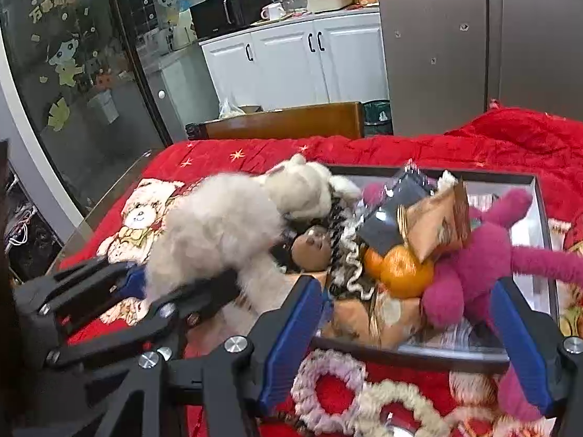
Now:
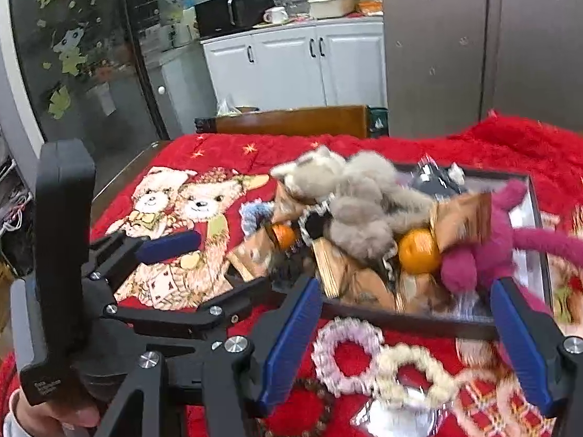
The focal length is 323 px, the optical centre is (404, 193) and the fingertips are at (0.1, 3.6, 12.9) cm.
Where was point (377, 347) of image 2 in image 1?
[360, 383]
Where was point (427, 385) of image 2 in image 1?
[415, 425]
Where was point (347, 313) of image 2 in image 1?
[327, 345]
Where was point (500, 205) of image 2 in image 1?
[500, 216]
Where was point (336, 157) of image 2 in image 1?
[312, 164]
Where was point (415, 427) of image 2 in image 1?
out of view
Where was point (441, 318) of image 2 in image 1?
[432, 352]
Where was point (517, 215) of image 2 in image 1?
[522, 226]
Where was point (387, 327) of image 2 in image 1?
[371, 361]
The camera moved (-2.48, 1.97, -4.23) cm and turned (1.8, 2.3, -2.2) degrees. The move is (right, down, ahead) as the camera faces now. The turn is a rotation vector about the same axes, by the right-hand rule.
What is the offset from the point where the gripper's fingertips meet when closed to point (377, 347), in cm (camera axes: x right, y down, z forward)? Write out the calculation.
Match in image 1: (360, 383)
Lens distortion: too large to triangulate
Estimated depth ≈ 24.4 cm
Right of the camera ≈ -2.2 cm
Down from the camera ≈ 12.7 cm
From the fingertips = (right, down, depth) − fingertips = (-2.2, 12.7, 24.4) − (0.1, 3.6, 12.9) = (-2.3, 9.1, 11.5) cm
Would closing now pinch that exact spot? no
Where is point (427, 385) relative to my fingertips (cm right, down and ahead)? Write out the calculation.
Match in image 1: (415, 425)
Lens distortion: too large to triangulate
Estimated depth ≈ 23.1 cm
Right of the camera ≈ 1.9 cm
Down from the camera ≈ 15.7 cm
From the fingertips = (right, down, depth) − fingertips = (1.9, 15.7, 23.1) − (0.1, 3.6, 12.9) = (1.8, 12.1, 10.2) cm
Would closing now pinch that exact spot? no
